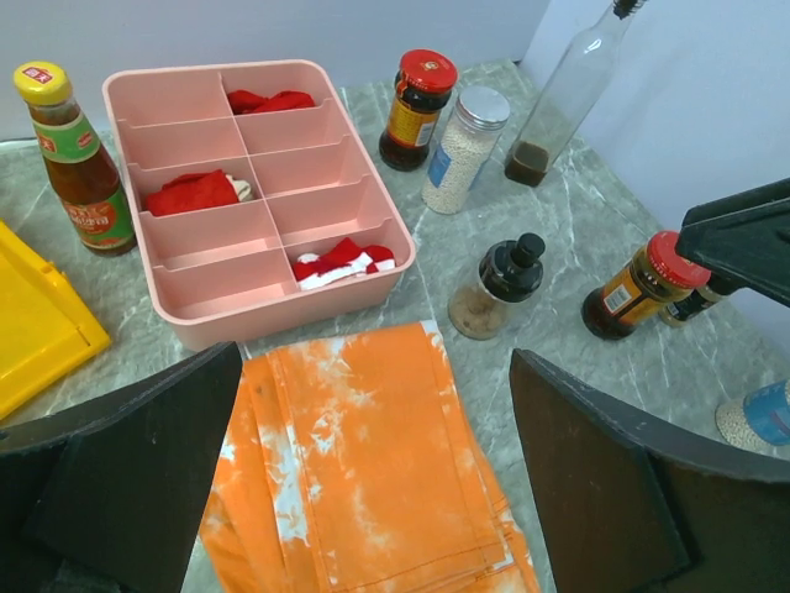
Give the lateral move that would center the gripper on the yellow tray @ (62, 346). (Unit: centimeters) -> Approximately 26.5 centimeters left.
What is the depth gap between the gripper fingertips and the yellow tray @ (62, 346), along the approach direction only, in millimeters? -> About 133 millimeters.
